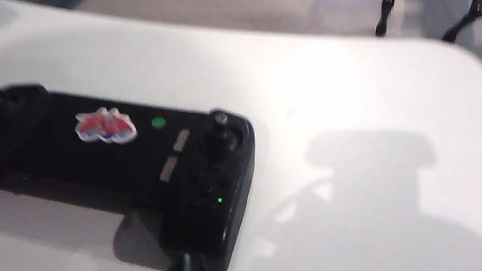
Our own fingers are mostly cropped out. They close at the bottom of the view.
Prompt: Test item: indicate whether the green light seen at 158,122 is located left or right of the gripper.
Options: right | left
Response: left

Prompt: Left or right: which way must the jaws travel to line up with the remote control?
Options: left | right
Response: left

Prompt: how far forward along the gripper's axis is the remote control relative to the finger tips
Options: 7.4cm | 15.4cm
Response: 15.4cm

Prompt: How far should the end effector advance along its axis to be level with the green light seen at 158,122?
Options: 71.4cm | 36.0cm | 9.1cm | 18.1cm
Response: 18.1cm

